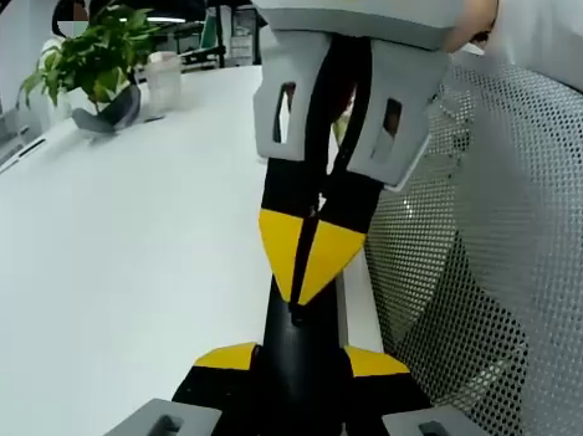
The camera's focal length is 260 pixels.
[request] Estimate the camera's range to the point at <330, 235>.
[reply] 0.101 m
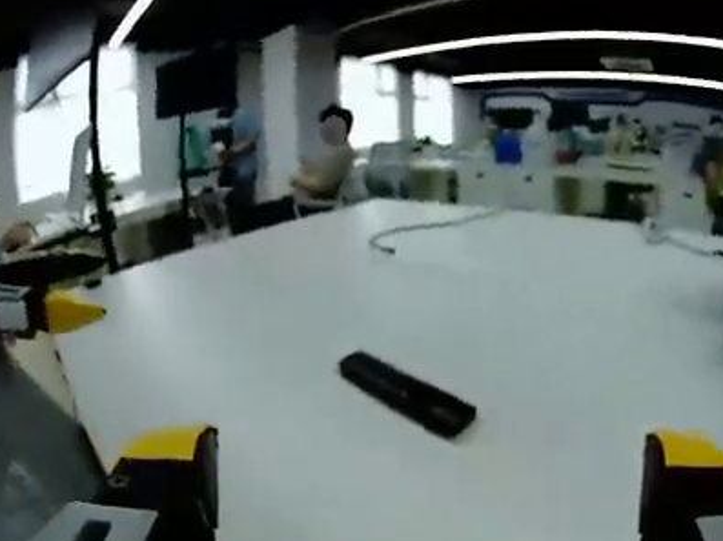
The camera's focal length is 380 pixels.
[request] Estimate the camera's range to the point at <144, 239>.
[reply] 2.417 m
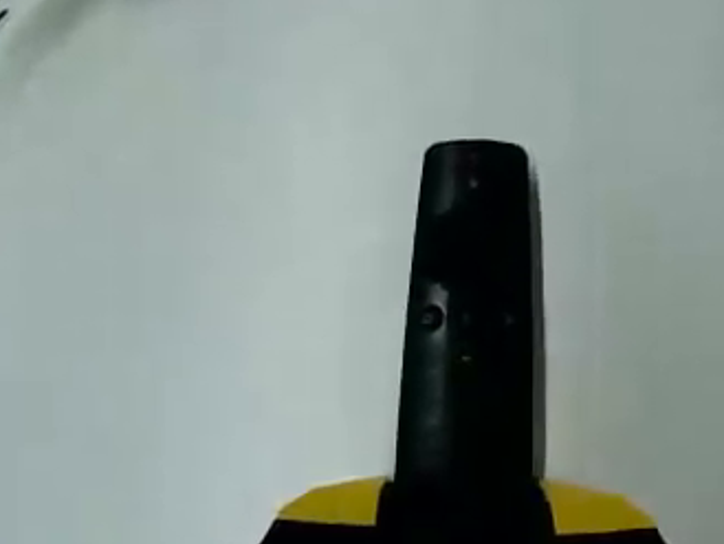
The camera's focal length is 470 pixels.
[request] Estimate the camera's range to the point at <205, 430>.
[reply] 0.150 m
